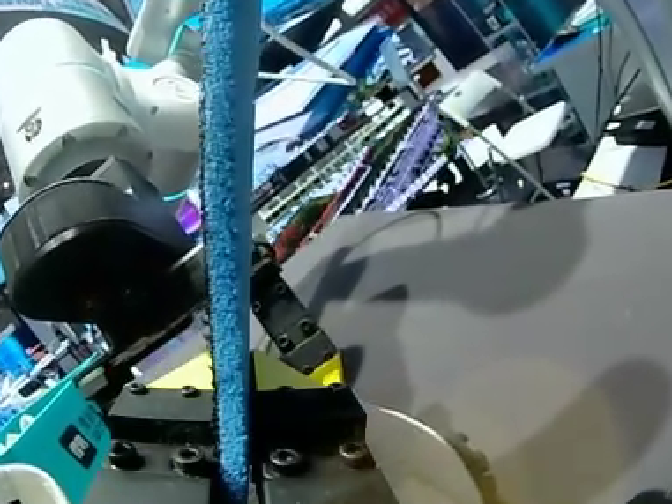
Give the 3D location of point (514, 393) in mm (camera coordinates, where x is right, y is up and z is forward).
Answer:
(114, -88, 201)

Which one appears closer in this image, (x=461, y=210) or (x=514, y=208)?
(x=514, y=208)

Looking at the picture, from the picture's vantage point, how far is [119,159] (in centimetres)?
17.6

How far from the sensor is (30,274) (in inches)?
4.00

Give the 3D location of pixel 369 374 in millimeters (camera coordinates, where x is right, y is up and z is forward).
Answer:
(34, -110, 326)

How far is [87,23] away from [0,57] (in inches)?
211.90

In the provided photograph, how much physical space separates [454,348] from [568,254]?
119 mm

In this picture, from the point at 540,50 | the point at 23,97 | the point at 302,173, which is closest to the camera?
the point at 23,97

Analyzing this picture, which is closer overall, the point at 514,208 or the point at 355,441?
the point at 355,441

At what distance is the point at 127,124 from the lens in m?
0.183

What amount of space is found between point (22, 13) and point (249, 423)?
17.513 ft

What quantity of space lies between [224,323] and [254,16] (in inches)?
2.02

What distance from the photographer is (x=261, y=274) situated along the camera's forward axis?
0.548ft

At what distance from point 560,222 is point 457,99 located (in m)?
1.462

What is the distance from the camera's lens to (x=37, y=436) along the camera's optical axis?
0.303m

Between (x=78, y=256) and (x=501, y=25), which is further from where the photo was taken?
(x=501, y=25)

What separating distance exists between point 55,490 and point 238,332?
137 mm

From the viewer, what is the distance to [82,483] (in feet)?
1.036

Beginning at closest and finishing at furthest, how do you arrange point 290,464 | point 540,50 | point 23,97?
point 290,464 < point 23,97 < point 540,50

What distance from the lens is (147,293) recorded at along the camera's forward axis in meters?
0.166

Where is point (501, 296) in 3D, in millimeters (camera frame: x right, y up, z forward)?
(139, -39, 288)

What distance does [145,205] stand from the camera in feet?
0.491

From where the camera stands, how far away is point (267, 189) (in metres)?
2.472
